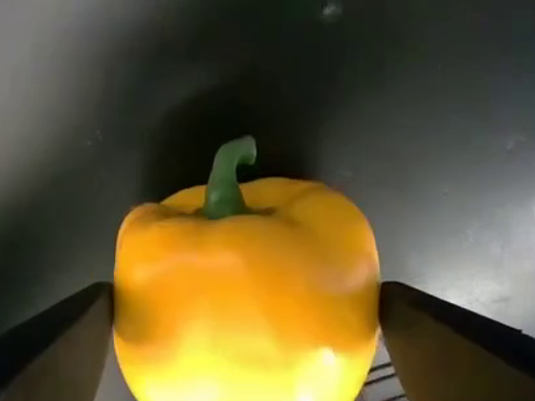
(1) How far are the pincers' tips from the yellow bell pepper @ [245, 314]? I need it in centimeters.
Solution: The gap is 1.4 cm.
